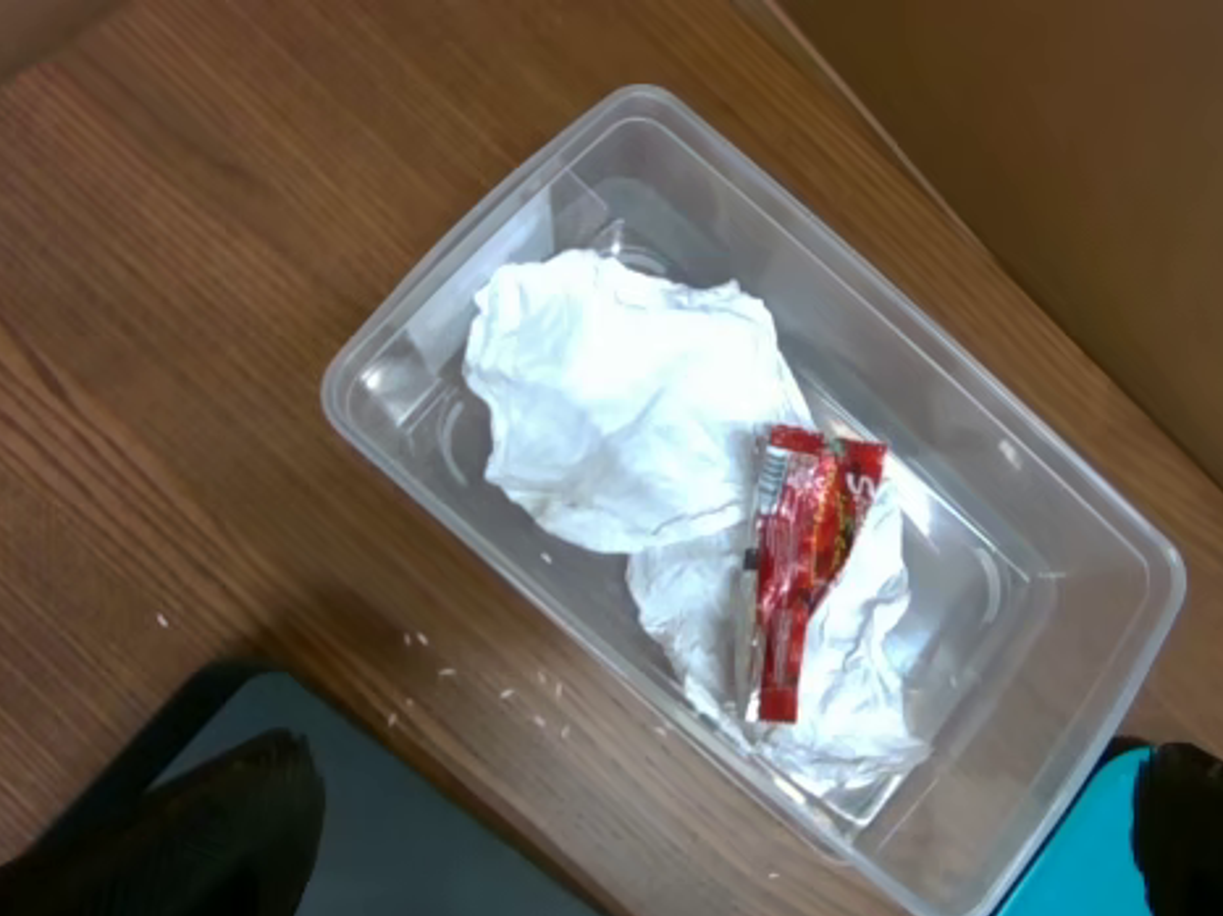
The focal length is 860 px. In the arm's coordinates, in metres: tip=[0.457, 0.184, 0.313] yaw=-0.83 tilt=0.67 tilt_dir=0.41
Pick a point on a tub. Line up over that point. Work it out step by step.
Tub: at (1043, 499)
Going straight down, the gripper lands at: (561, 657)
Error right in the picture ≈ 0.210 m
Error up in the picture ≈ 0.074 m
Picture right, in the arm's axes = (cos(yaw), sin(yaw)) = (cos(-0.83), sin(-0.83)) = (0.675, -0.738)
Picture up, in the arm's axes = (-sin(yaw), cos(yaw)) = (0.738, 0.675)
Move = error right × picture right + error up × picture up = 0.210 × (0.675, -0.738) + 0.074 × (0.738, 0.675) = (0.196, -0.105) m
Target = tip + move = (0.457, 0.184) + (0.196, -0.105) = (0.653, 0.079) m
Length of the move = √(0.196² + (-0.105)²) = 0.222 m
Lined up already (within 0.02 m)? 0.222 ≥ 0.02, so no
